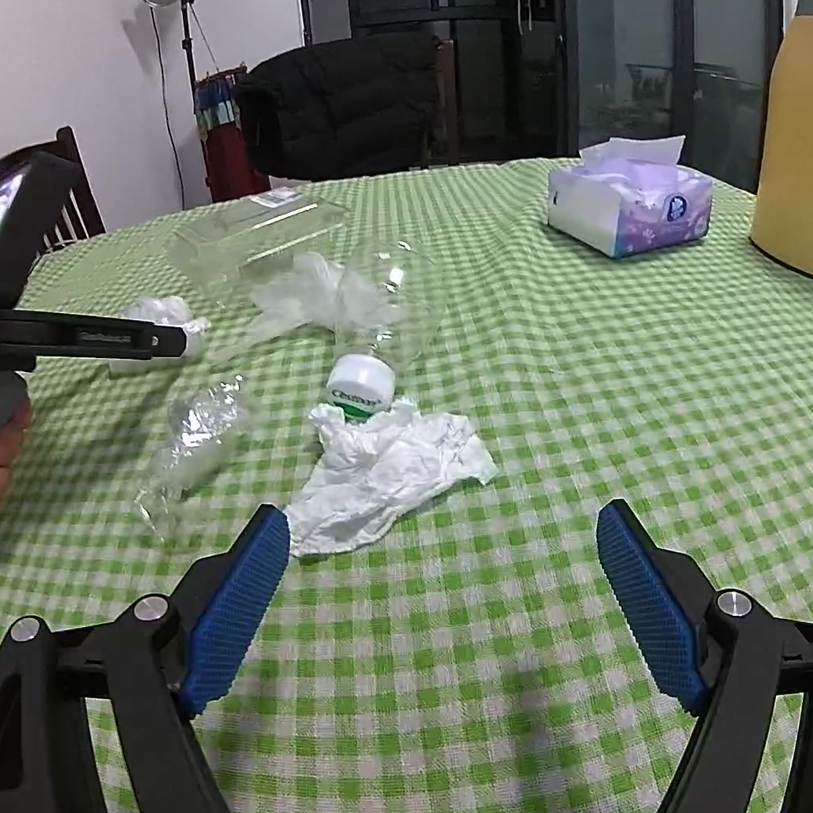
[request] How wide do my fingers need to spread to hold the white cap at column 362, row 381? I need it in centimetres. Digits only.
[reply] 3.2
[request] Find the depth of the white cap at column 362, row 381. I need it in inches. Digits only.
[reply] 8.7
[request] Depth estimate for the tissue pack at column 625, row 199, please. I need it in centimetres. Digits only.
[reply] 34.2
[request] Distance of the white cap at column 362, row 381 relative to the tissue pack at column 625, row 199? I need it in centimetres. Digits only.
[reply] 25.7
